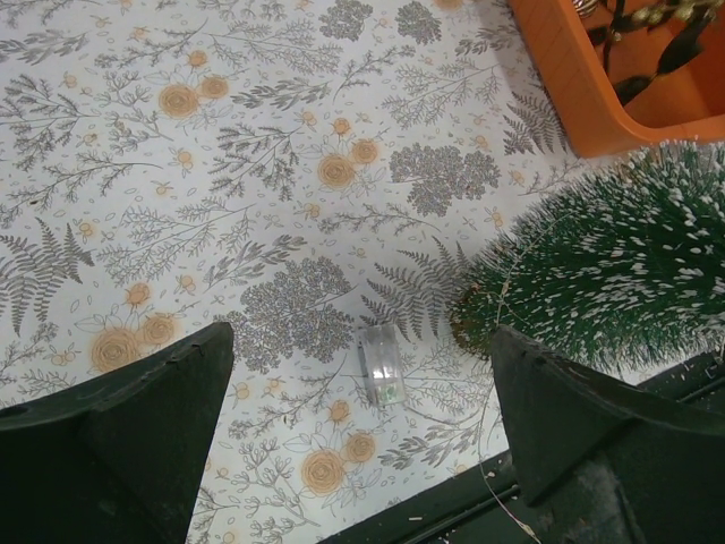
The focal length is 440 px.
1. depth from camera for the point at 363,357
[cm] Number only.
44.0
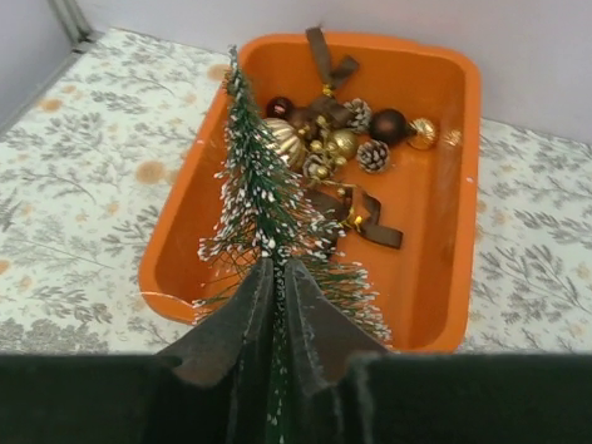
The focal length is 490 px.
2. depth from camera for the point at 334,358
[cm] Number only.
7.7
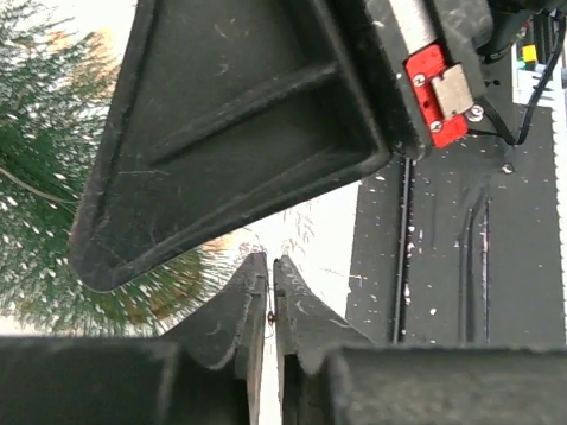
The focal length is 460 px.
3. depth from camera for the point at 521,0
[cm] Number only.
32.3
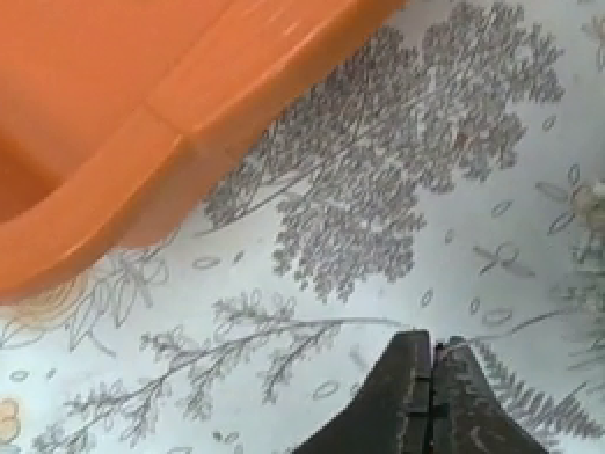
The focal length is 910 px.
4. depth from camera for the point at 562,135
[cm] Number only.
29.1
